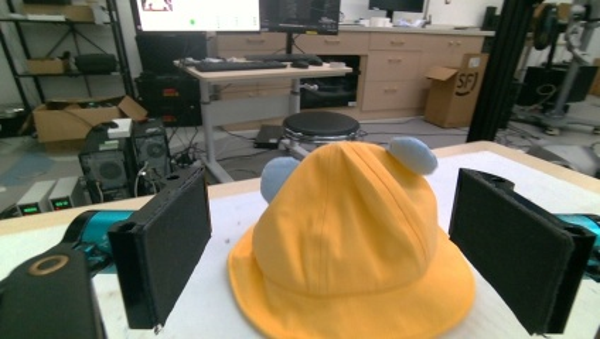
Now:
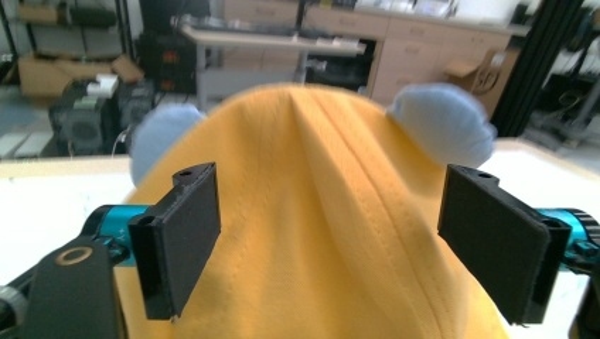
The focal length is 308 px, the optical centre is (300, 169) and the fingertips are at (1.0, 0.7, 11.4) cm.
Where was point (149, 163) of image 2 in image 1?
[276, 187]
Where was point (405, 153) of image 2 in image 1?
[397, 168]
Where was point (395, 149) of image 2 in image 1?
[392, 167]
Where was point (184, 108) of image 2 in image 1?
[286, 158]
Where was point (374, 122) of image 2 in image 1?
[380, 155]
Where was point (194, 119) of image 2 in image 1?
[295, 163]
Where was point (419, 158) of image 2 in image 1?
[405, 170]
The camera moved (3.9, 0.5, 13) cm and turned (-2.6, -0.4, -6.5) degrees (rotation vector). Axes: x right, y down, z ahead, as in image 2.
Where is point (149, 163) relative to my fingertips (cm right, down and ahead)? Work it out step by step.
Same point in image 1: (276, 187)
Lens distortion: small
Corrected for the turn = (276, 187) rotated by (2.6, 0.4, 6.5) degrees = (277, 170)
Disparity in x = 277 − 149 = 128 px
Pixels from centre = 277 − 300 = -23 px
Depth = (focal length × move right − pixels from centre × move ahead) / disparity = (308 × 3.9 − (-23) × 13) / 128 = (1201.2 − (-299)) / 128 = 1500.2 / 128 = 11.7 cm
Right of the camera = (x − centre x) × depth / focal length = (149 − 300) × 11.7 / 308 = -5.7 cm
Down from the camera = (y − centre y) × depth / focal length = (163 − 169) × 11.7 / 308 = -0.2 cm
Offset = (right, down, depth) − fingertips = (-5.7, -0.2, 11.7) − (1.0, 0.7, 11.4) = (-6.7, -0.9, 0.3) cm
Is that point where the fingertips would close? no
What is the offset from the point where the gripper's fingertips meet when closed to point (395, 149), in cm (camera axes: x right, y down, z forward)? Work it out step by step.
Same point in image 1: (392, 167)
Lens distortion: small, but the shift is too small to rely on once the turn is undone
Estimated depth ≈ 11.2 cm
Right of the camera = (x − centre x) × depth / focal length = (395 − 300) × 11.2 / 308 = 3.5 cm
Down from the camera = (y − centre y) × depth / focal length = (149 − 169) × 11.2 / 308 = -0.7 cm
Offset = (right, down, depth) − fingertips = (3.5, -0.7, 11.2) − (1.0, 0.7, 11.4) = (2.5, -1.4, -0.2) cm
Is that point where the fingertips would close? maybe
